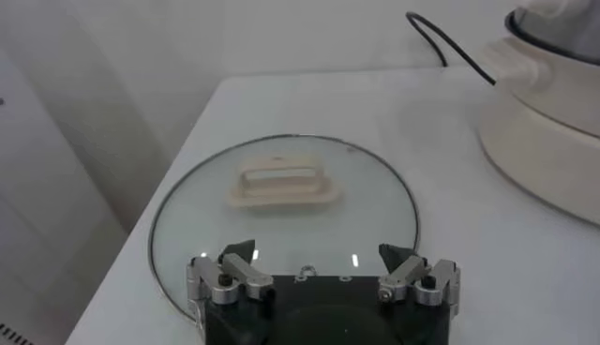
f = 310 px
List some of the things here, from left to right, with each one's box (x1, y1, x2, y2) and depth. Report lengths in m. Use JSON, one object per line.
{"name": "glass pot lid", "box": [148, 135, 419, 320], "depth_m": 0.337}
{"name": "glass pot lid", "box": [505, 0, 600, 65], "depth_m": 0.253}

